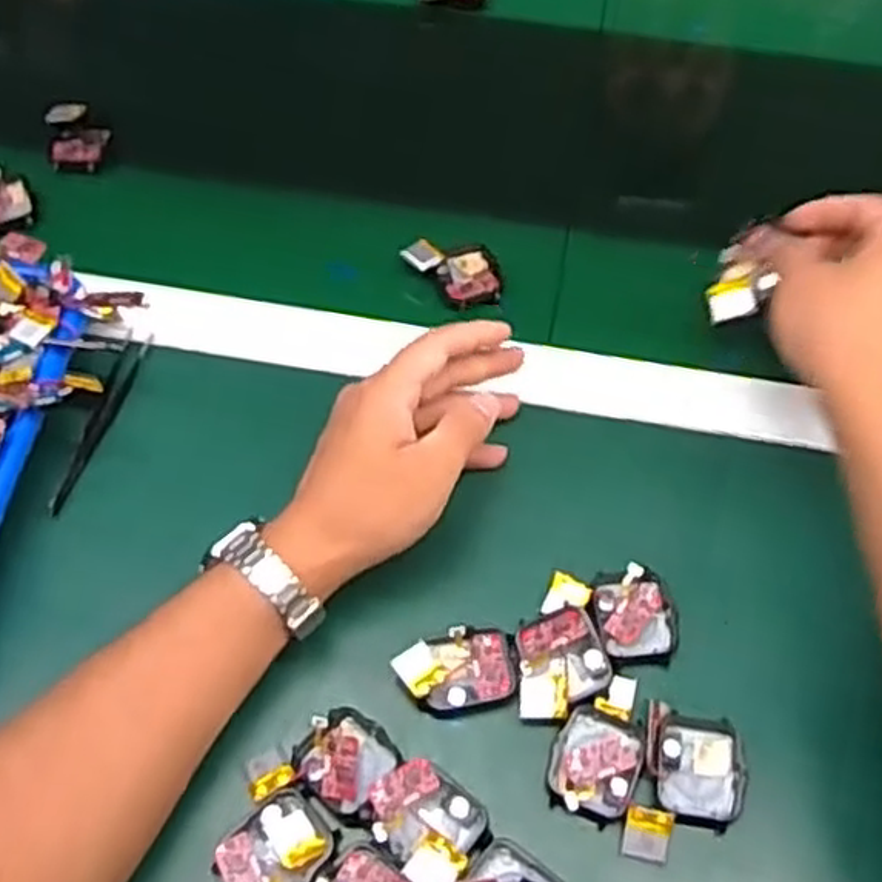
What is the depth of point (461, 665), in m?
0.444
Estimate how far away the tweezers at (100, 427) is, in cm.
52.7
